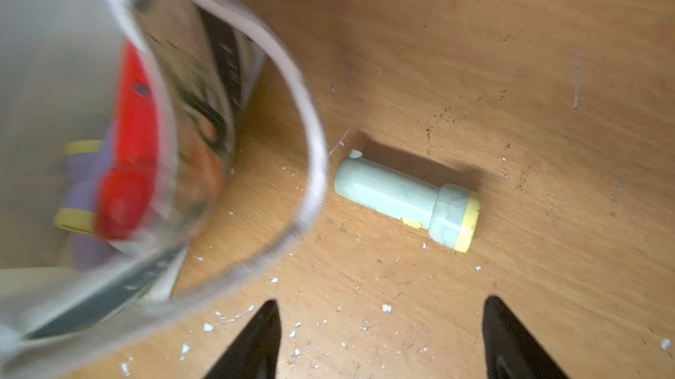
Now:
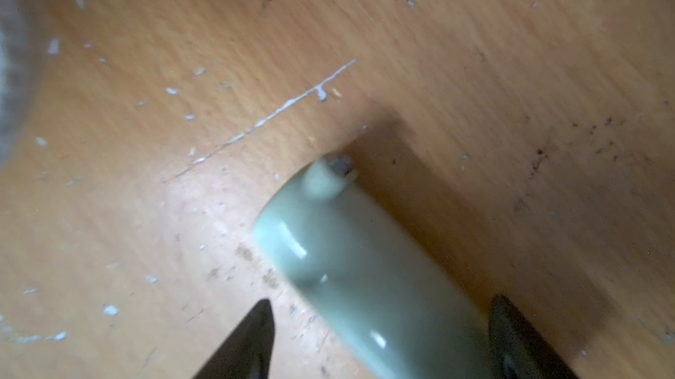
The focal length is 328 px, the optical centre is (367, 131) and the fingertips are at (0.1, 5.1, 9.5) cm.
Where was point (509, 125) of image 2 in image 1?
[413, 125]
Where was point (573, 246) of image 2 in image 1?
[454, 157]
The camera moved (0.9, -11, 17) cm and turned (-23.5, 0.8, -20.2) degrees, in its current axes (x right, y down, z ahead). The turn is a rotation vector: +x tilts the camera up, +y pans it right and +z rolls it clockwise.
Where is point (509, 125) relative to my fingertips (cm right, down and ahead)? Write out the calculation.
Match in image 1: (413, 125)
Lens distortion: small
With the camera's turn undone = (413, 125) rotated by (23.5, -0.8, 20.2) degrees = (436, 2)
Shift in y = 2 - 125 = -123 px
Pixels from centre = 2 - 131 = -129 px
Depth = (focal length * move down - pixels from centre * move ahead) / shift = (328 * (-11) - (-129) * 17) / (-123) = (-3608 - (-2193)) / (-123) = -1415 / (-123) = 11.5 cm
Right of the camera = (x - centre x) * depth / focal length = (509 - 367) * 11.5 / 328 = 5.0 cm
Down from the camera = (y - centre y) * depth / focal length = (125 - 131) * 11.5 / 328 = -0.2 cm
Offset = (right, down, depth) - fingertips = (5.0, -0.2, 11.5) - (0.1, 5.1, 9.5) = (4.9, -5.3, 2.0) cm
Between the fingers? no
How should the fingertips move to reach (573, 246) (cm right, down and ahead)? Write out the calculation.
Match in image 1: (454, 157)
Lens distortion: small
With the camera's turn undone = (454, 157) rotated by (23.5, -0.8, 20.2) degrees = (461, 51)
Shift in y = 51 - 246 = -195 px
Pixels from centre = 51 - 131 = -80 px
Depth = (focal length * move down - pixels from centre * move ahead) / shift = (328 * (-11) - (-80) * 17) / (-195) = (-3608 - (-1360)) / (-195) = -2248 / (-195) = 11.5 cm
Right of the camera ~ 7.2 cm
Down from the camera ~ 3.8 cm
Offset = (right, down, depth) - fingertips = (7.2, 3.8, 11.5) - (0.1, 5.1, 9.5) = (7.1, -1.3, 2.0) cm
Between the fingers? no
